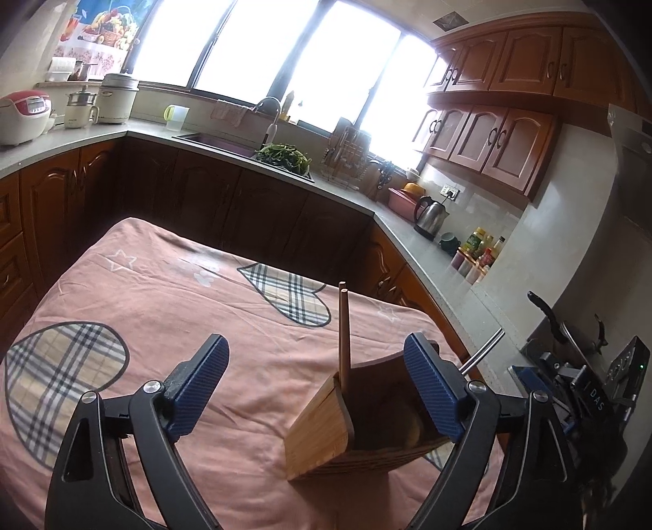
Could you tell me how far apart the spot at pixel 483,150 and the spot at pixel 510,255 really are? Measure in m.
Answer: They're about 0.557 metres apart.
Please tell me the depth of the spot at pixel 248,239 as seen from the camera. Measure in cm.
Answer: It's about 133.5 centimetres away.
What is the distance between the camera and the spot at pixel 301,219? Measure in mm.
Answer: It's about 1300 millimetres away.
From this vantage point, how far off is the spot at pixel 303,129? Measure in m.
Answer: That's 1.540 metres.
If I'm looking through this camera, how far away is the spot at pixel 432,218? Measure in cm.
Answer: 136.5 centimetres, roughly.
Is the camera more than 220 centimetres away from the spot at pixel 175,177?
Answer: No.
